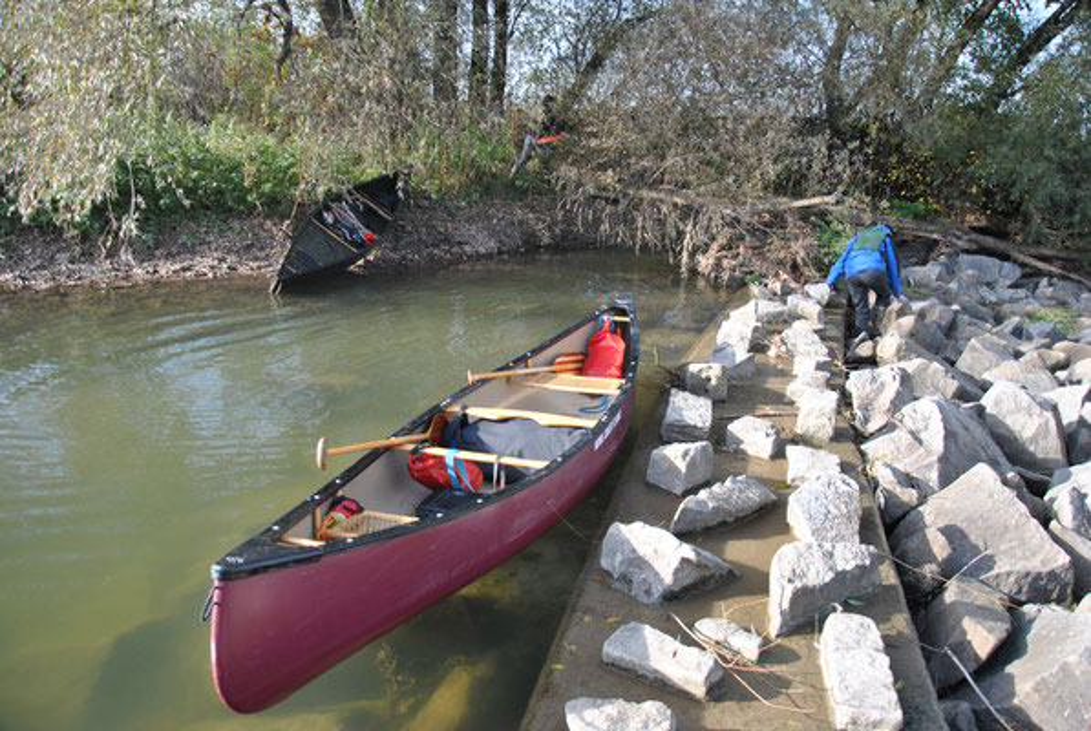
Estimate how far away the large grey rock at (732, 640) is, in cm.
350.8
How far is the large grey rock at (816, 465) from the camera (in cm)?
501.6
